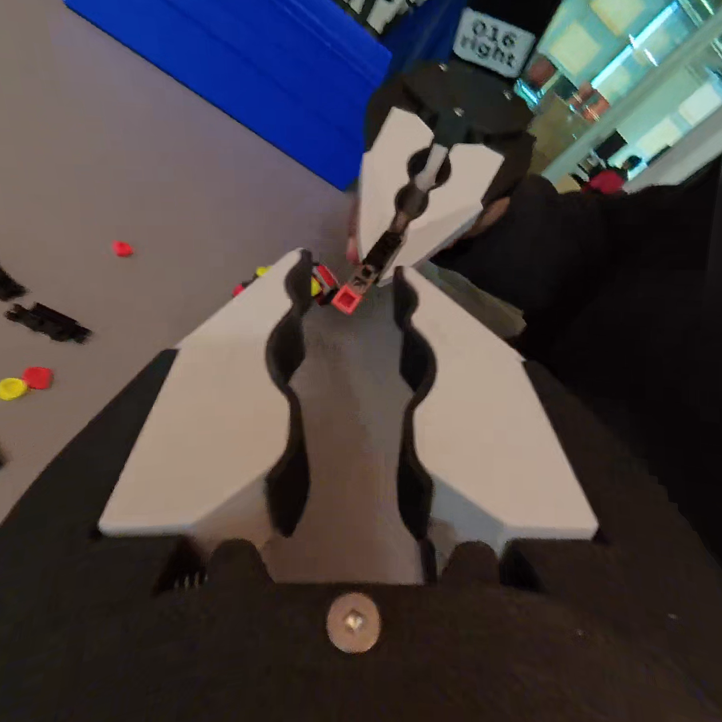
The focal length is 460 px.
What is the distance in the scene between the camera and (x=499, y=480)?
0.073 metres

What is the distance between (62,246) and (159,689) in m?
0.218

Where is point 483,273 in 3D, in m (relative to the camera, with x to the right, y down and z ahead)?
(0.105, -0.080, 0.387)

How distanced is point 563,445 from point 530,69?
5.644 meters

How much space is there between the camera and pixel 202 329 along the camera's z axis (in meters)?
0.103

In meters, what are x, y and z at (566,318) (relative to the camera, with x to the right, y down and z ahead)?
(0.173, -0.041, 0.387)

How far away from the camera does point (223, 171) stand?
330 millimetres

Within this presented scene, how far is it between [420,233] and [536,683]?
0.165 meters

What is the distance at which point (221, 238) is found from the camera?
286 mm

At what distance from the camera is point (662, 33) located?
4.185m

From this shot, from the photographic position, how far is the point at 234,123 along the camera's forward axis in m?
0.386

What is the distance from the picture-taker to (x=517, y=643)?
0.053m

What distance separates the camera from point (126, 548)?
2.54 inches

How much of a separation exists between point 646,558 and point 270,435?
0.184 feet

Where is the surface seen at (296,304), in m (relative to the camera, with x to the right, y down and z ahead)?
(-0.015, -0.015, 0.108)

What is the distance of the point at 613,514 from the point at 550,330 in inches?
13.74

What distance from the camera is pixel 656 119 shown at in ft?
11.875

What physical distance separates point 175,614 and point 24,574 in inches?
0.91
